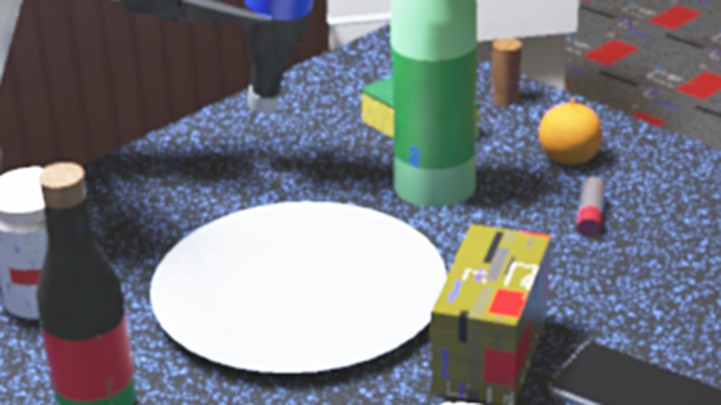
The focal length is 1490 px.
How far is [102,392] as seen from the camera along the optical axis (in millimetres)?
1048

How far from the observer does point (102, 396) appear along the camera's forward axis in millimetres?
1050

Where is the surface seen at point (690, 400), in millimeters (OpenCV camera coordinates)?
(245, 147, 1116)

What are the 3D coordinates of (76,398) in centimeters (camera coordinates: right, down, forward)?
(-20.2, 13.9, 104.9)

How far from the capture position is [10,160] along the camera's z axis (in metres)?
1.535

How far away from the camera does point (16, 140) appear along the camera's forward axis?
153.1 centimetres

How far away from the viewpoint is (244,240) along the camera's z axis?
4.319 ft

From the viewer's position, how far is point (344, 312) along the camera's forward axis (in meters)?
1.230

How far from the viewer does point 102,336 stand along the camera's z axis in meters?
1.026

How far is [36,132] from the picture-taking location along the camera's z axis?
5.074 feet

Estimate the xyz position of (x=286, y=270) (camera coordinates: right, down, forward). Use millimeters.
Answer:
(-64, 59, 1285)

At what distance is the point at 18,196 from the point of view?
3.921 ft
